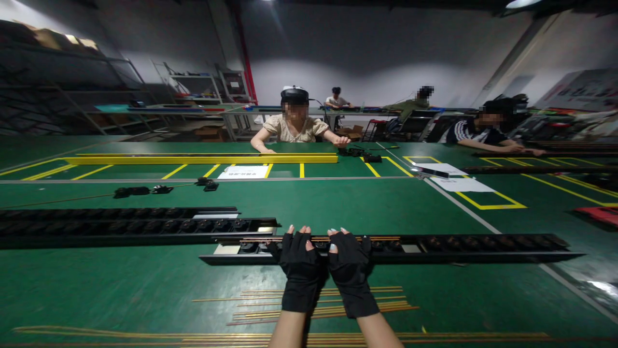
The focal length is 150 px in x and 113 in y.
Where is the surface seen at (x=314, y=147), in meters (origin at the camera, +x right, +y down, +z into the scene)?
(0.011, -0.259, 1.143)

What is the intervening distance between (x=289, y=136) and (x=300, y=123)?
0.16m

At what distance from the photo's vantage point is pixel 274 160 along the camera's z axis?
833mm

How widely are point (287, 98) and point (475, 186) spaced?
1187 mm

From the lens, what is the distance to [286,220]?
1.620 feet

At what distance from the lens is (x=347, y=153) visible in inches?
40.26

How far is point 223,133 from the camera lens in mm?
3420

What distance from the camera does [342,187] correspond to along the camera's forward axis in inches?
26.04

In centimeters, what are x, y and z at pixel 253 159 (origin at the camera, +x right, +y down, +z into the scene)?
(-31.7, -9.8, 81.3)

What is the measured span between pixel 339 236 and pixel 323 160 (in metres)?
0.59

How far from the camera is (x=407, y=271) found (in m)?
0.35

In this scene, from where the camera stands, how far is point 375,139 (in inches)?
143.62

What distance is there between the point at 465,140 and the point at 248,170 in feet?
5.75

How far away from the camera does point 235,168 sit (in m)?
0.80

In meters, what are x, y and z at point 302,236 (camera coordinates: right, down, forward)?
(-0.022, 0.188, 0.337)

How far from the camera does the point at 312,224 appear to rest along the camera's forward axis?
478 mm
